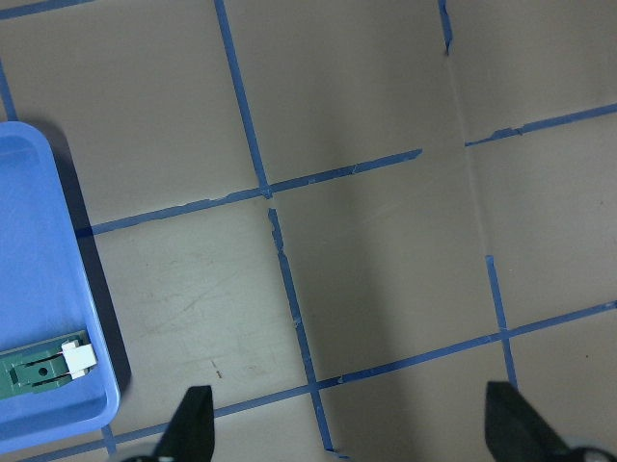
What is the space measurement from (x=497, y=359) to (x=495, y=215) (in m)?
0.178

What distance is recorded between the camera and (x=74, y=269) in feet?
1.511

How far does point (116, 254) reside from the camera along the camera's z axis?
49.0 cm

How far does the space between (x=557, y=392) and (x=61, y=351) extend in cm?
58.0

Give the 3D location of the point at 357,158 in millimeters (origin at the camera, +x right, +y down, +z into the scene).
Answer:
(50, -82, 508)

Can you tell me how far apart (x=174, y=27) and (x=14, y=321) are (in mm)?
362

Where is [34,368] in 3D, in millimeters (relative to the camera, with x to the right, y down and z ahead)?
(-282, 140, 450)

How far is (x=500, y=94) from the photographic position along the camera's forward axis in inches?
20.41

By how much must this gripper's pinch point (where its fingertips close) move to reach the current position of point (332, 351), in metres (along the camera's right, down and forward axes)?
(0.011, 0.085, 0.364)

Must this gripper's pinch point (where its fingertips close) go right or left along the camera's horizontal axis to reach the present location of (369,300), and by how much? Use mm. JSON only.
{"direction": "right", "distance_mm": 55}

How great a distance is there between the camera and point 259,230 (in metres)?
0.503

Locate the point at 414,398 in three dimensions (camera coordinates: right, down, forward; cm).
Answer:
(12.3, 20.5, 54.0)

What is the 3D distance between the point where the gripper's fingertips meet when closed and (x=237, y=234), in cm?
35.8

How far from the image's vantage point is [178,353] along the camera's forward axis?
506 mm

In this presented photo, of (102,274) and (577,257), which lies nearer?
(102,274)

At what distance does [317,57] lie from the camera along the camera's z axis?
0.494 m

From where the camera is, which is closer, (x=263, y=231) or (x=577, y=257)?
(x=263, y=231)

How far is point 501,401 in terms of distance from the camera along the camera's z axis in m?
0.132

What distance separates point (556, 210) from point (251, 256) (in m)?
0.369

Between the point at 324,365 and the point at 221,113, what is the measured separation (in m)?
0.312

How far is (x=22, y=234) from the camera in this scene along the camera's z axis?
0.475 m

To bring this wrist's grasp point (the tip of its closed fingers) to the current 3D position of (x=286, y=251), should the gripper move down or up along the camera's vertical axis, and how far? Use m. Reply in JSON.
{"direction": "up", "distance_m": 0.034}

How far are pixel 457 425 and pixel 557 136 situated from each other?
1.220 ft

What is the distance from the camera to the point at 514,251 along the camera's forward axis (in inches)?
21.11
